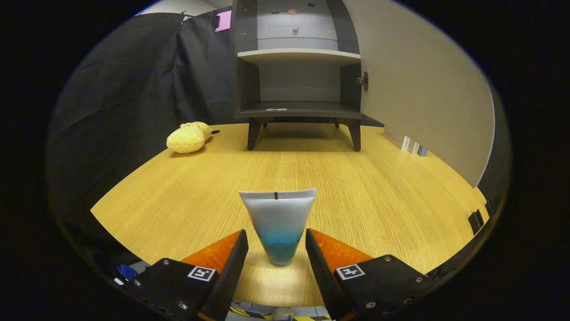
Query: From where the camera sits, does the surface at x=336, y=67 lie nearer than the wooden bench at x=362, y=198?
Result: No.
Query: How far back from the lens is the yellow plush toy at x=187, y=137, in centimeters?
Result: 39.3 centimeters.
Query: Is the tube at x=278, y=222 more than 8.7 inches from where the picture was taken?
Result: No.
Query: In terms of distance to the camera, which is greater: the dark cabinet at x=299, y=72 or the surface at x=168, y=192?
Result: The dark cabinet at x=299, y=72.
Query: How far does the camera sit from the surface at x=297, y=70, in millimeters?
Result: 515 millimeters.
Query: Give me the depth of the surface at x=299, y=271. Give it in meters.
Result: 0.137 meters.
